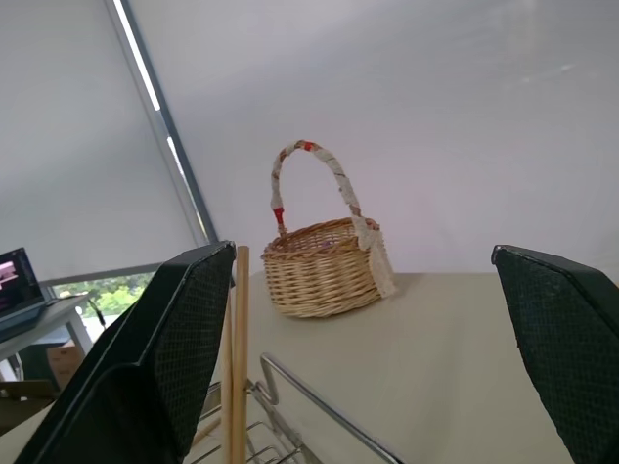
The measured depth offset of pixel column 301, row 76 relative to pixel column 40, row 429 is seventy-eight centimetres.
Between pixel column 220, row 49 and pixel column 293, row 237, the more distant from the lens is pixel column 220, row 49.
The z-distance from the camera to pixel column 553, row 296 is eight centimetres.
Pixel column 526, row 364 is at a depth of nine centimetres.
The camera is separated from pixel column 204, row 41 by ninety-five centimetres.
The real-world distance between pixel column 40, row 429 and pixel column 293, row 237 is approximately sixty-four centimetres.
